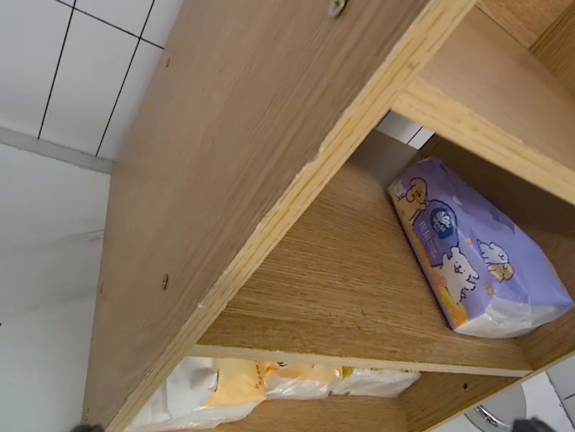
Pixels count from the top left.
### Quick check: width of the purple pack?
about 8.1 centimetres

